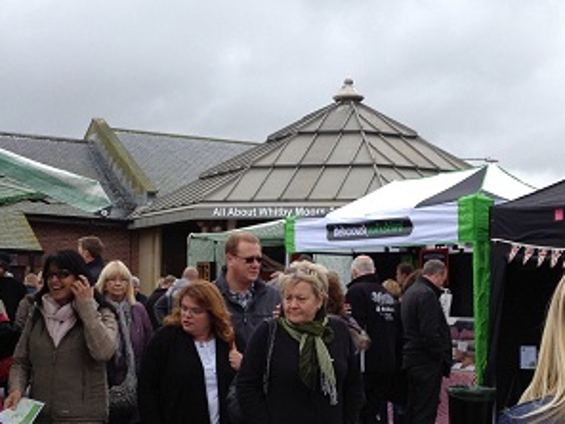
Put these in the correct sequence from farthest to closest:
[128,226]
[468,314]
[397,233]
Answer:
[128,226], [468,314], [397,233]

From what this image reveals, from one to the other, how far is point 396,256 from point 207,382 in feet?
36.4

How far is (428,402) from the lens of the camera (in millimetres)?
9378

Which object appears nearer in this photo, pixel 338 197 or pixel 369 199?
pixel 369 199

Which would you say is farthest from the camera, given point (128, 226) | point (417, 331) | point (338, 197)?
point (128, 226)

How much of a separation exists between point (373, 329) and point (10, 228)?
51.8 feet

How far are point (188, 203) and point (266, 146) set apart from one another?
2442 millimetres

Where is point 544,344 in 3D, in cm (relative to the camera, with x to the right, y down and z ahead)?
(57, 29, 233)

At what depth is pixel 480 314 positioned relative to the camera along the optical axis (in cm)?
1066

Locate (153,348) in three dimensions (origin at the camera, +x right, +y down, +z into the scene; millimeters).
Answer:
(-610, 646, 5084)

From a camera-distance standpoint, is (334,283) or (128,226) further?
(128,226)

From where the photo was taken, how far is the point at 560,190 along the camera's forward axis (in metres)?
9.95

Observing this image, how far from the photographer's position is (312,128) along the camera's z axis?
25511 millimetres

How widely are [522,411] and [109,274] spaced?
502 centimetres

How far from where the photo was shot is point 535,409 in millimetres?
2220

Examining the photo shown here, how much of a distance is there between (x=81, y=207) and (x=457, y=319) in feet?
28.4

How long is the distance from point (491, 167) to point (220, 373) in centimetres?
863

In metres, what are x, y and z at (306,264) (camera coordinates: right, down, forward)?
(0.12, 0.27, 5.59)

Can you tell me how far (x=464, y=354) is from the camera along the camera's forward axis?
38.0 ft

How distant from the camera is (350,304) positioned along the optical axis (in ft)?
31.9

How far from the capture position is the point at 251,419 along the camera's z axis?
4.63 m

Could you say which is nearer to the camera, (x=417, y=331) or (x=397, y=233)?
(x=417, y=331)

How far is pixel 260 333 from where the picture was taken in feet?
15.5
